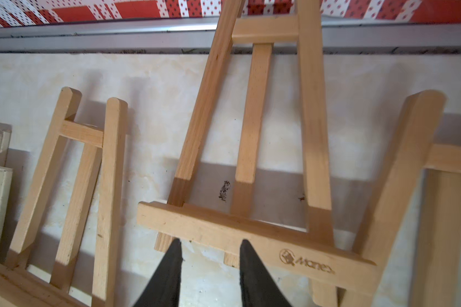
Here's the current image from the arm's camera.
What is the two-direction offset between the gripper axis and the wooden easel leg near column 422, row 112 in mm?
Translate 169mm right and 46mm up.
If the gripper were to line up with the small wooden easel near column 9, row 289, would it shift left or right?
Confirmed: left.
Determine the axial distance between the fingertips and the small wooden easel near column 9, row 289. (in mm)
Looks like 53mm.
Along the viewing direction, how far away is the wooden easel leg near column 422, row 112 in mm?
I'd say 145mm.
